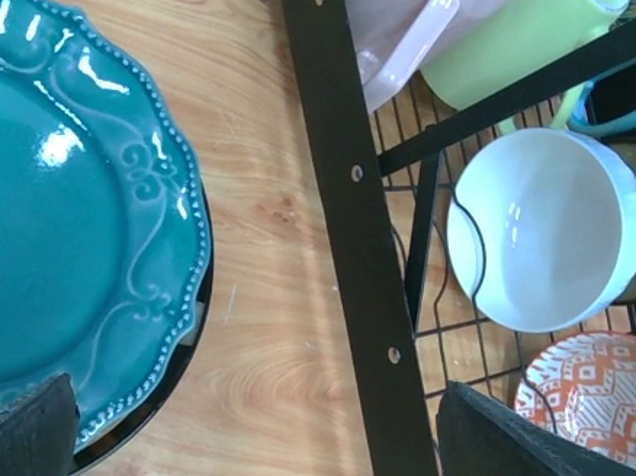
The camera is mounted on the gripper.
Which border of the frame, left or right, lies nearest the white bowl at (548, 190)? Answer: Right
If the photo were flipped vertically, which side would the white bowl at (548, 190) be on, left or right? Answer: Right
